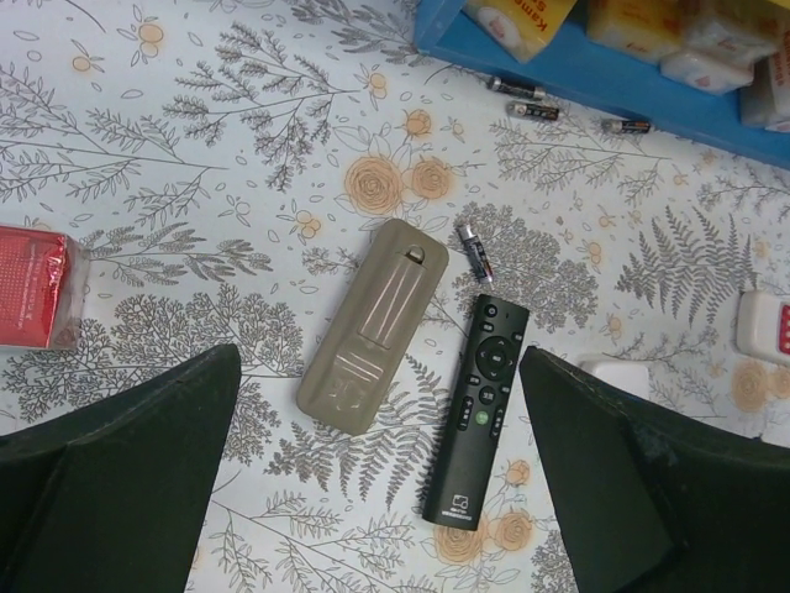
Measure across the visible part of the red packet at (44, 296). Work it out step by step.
True size ≈ 5.5 cm
Edges: (44, 230), (44, 349)
Size in pixels = 349 - 230 = 119 px
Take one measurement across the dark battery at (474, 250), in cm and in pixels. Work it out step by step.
True size ≈ 4.2 cm
Edges: (464, 223), (486, 281)
Size in pixels = √((486 - 464)² + (281 - 223)²) = 62 px
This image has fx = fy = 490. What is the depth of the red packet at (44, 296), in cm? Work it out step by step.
Distance from the camera = focal length × true size / size in pixels = 490 × 5.5 / 119 = 22.6 cm
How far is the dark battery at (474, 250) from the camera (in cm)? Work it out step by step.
Distance from the camera = focal length × true size / size in pixels = 490 × 4.2 / 62 = 33.2 cm
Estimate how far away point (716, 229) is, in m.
0.410
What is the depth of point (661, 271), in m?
0.388
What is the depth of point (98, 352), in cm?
26.3
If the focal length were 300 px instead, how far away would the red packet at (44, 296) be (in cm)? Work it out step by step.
Distance from the camera = focal length × true size / size in pixels = 300 × 5.5 / 119 = 13.9 cm
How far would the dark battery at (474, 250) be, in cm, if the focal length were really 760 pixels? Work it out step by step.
Distance from the camera = focal length × true size / size in pixels = 760 × 4.2 / 62 = 51.5 cm
